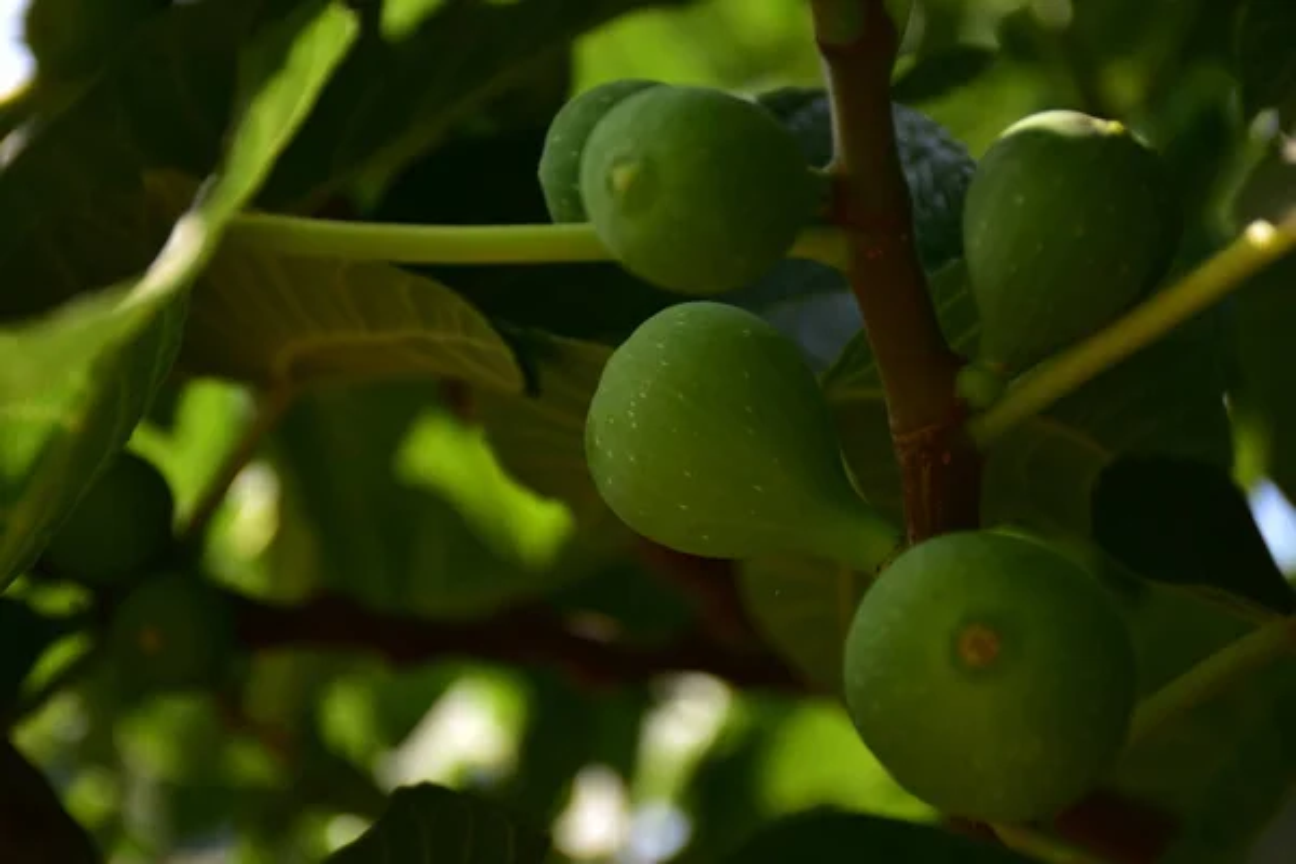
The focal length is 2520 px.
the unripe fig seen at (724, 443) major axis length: 4.3cm
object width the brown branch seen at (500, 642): 1.0cm
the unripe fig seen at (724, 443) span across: 3.1cm
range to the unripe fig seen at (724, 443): 32.1cm
